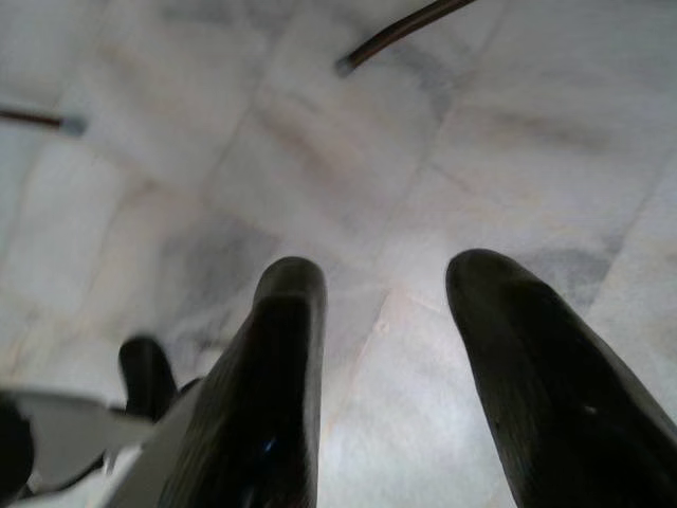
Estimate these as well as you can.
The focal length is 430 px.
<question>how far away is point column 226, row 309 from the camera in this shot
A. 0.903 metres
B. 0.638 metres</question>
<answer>B. 0.638 metres</answer>
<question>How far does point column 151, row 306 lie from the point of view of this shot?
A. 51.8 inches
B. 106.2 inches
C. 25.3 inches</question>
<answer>C. 25.3 inches</answer>
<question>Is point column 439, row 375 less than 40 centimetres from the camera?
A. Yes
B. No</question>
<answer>B. No</answer>
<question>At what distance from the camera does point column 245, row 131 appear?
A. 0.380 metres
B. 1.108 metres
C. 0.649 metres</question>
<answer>C. 0.649 metres</answer>
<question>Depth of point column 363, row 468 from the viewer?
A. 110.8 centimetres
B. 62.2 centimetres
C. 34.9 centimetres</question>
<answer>B. 62.2 centimetres</answer>
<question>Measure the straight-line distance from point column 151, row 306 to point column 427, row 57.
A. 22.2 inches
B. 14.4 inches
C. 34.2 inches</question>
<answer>A. 22.2 inches</answer>
